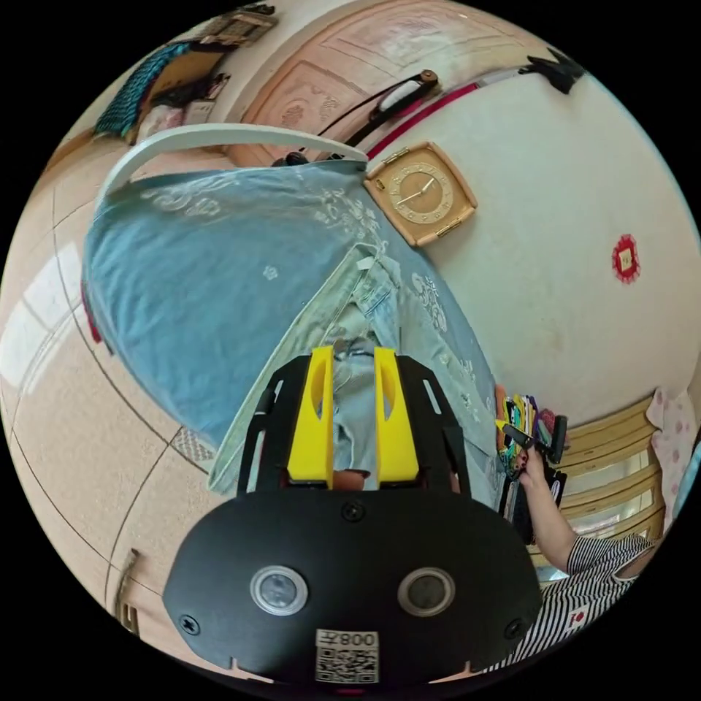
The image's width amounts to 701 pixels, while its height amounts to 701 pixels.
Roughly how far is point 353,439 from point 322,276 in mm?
226

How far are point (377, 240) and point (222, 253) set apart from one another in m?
0.386

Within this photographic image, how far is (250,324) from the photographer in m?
0.192

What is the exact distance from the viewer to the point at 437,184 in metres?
0.499

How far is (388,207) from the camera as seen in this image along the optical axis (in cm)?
55.5

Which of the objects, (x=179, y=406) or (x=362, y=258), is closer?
(x=179, y=406)

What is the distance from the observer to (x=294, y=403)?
8.5cm

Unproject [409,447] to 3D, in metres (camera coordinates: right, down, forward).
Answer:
(0.020, 0.033, 0.068)

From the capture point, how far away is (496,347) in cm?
87.3

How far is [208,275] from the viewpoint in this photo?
16.8 centimetres

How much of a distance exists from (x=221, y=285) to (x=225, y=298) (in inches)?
0.58

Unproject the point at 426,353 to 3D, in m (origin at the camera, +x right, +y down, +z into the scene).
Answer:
(0.157, -0.004, 0.419)

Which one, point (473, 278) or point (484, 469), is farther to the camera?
point (473, 278)

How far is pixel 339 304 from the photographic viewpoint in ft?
0.926

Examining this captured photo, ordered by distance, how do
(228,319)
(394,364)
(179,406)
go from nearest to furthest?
(394,364) → (179,406) → (228,319)

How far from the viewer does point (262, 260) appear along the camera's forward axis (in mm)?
221

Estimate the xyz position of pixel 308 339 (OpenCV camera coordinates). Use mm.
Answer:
(-50, -18, 229)

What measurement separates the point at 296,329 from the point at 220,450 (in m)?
0.146

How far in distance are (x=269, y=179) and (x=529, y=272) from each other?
905 mm

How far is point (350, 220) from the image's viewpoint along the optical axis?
0.400 meters

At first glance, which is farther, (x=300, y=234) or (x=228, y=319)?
(x=300, y=234)

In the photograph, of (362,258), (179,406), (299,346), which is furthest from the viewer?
(362,258)

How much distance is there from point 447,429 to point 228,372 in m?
0.177
